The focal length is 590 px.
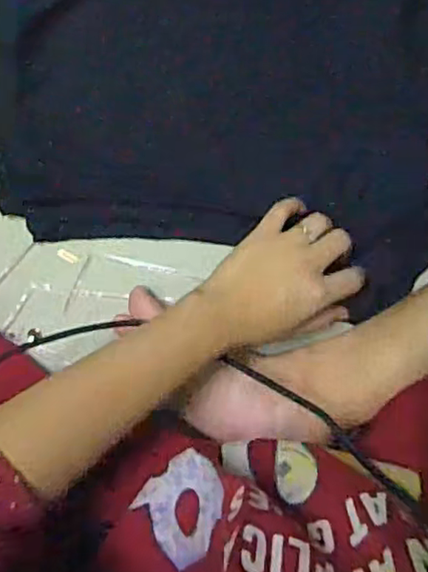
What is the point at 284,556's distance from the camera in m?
0.298

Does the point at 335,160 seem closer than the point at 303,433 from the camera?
No

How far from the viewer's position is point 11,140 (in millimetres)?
527

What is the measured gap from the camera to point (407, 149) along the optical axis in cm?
49.8

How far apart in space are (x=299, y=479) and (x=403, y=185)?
0.269 meters

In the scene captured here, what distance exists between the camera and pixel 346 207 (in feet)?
1.740

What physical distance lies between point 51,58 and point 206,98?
14.9cm

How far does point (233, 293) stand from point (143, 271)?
0.137 metres

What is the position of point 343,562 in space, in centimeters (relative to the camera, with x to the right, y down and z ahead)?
(6.2, 12.5, 30.9)

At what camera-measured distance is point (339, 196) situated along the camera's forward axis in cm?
53.1

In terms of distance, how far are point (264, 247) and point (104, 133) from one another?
0.205 metres

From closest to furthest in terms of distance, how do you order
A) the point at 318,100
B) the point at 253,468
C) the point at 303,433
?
the point at 253,468, the point at 303,433, the point at 318,100

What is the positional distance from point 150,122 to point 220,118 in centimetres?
6.8

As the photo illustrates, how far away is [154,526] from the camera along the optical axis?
389 mm

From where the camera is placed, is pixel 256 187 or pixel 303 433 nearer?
pixel 303 433

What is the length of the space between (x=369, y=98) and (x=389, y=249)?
0.136 m

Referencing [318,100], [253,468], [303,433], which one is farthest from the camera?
[318,100]

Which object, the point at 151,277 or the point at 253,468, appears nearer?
the point at 253,468

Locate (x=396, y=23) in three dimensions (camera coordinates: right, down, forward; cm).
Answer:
(16.3, -23.2, 48.1)

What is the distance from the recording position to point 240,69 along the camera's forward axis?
53.4 cm

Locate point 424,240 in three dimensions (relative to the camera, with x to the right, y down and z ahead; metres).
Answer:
(0.183, -0.041, 0.508)

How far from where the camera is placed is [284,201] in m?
0.462

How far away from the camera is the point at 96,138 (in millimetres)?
544
